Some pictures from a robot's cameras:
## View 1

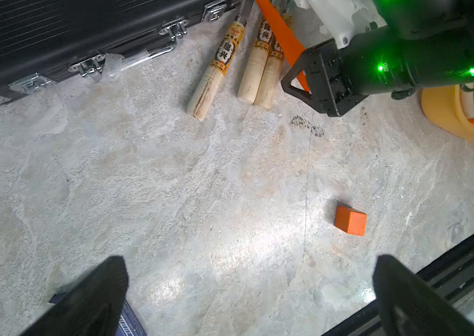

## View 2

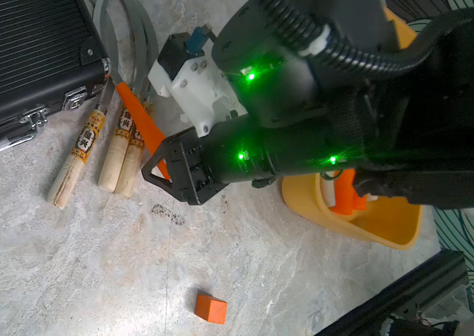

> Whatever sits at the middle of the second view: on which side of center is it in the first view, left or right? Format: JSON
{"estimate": "right"}
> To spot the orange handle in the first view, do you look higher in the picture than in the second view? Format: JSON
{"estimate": "yes"}
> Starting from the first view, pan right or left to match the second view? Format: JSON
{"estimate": "right"}
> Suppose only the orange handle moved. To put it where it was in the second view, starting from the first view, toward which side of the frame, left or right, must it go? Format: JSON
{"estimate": "left"}
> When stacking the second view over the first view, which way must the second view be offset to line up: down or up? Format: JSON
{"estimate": "up"}
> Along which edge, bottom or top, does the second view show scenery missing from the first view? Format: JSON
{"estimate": "top"}
